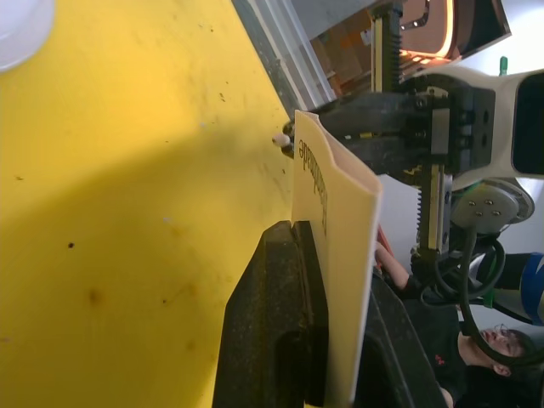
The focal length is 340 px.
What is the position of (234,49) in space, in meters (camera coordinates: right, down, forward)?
(-0.035, -0.140, 0.300)

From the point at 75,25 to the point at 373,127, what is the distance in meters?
0.124

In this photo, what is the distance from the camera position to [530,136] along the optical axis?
152 mm

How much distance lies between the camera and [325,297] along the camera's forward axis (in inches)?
2.43

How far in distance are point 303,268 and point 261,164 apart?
0.187 metres

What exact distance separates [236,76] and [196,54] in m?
0.058

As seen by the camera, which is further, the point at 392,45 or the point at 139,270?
the point at 392,45

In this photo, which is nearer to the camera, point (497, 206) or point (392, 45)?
point (392, 45)

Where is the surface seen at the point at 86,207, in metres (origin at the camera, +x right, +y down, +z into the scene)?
(-0.059, 0.001, 0.104)

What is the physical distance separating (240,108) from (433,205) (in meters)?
0.164

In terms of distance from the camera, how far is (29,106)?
101 mm

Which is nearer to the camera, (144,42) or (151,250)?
(151,250)

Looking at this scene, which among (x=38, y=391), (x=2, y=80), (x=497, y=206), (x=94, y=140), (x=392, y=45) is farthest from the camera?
(x=497, y=206)

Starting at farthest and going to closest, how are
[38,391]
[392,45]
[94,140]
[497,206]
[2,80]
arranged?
1. [497,206]
2. [392,45]
3. [94,140]
4. [2,80]
5. [38,391]

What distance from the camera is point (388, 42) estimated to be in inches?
5.98

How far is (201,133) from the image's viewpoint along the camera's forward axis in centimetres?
19.0

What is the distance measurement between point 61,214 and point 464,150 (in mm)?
148

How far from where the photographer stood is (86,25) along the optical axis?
138 mm

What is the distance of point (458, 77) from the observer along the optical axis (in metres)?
0.148

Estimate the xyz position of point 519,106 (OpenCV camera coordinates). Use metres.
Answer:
(0.113, -0.045, 0.152)

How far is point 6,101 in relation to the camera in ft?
0.312

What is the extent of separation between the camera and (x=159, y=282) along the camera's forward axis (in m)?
0.118
